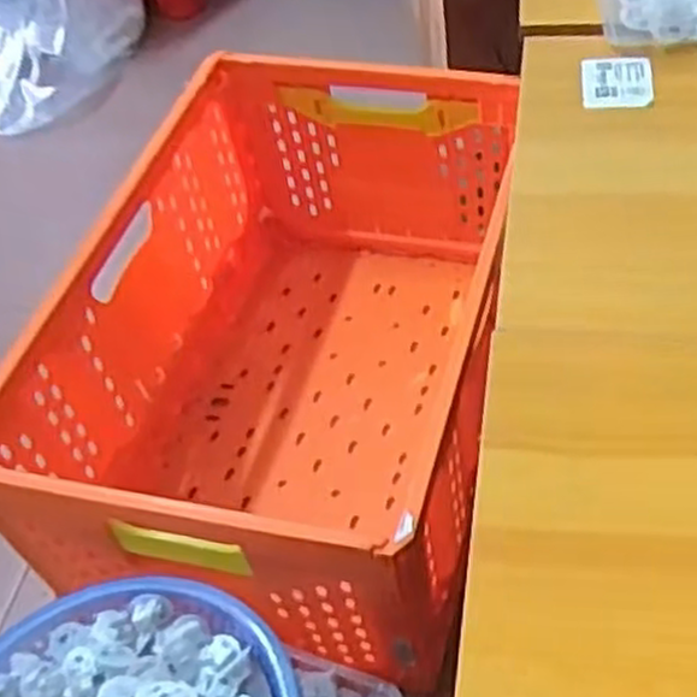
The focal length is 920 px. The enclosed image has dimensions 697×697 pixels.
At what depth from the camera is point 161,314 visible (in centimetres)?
105.9

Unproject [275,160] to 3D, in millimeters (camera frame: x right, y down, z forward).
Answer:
(-91, -239, 1212)

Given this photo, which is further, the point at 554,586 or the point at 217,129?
the point at 217,129

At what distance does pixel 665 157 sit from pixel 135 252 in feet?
1.923

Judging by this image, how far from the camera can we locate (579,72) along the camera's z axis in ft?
2.174

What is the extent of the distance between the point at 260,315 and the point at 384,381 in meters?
0.202

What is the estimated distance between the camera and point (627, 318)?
50.2cm

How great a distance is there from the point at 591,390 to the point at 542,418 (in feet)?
0.111

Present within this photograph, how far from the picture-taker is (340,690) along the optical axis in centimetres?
76.4

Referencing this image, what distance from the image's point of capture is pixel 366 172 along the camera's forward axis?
1.195m

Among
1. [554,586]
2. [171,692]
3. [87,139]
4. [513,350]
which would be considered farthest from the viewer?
[87,139]

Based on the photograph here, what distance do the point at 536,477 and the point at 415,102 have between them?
2.403ft

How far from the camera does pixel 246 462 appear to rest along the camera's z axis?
42.25 inches

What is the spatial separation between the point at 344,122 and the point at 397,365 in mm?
302

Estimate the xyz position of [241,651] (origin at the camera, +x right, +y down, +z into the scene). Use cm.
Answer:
(-7.9, 22.7, 69.4)

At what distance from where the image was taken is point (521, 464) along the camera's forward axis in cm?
44.9

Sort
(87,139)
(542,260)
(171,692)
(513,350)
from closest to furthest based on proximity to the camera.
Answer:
1. (513,350)
2. (542,260)
3. (171,692)
4. (87,139)

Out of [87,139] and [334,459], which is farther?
[87,139]

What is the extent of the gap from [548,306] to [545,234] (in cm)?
7.0

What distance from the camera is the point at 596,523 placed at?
0.437 meters

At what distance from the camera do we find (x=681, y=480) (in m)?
0.451

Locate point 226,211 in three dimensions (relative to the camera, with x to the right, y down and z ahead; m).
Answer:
(-0.148, -0.170, 1.182)

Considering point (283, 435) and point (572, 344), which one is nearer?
point (572, 344)
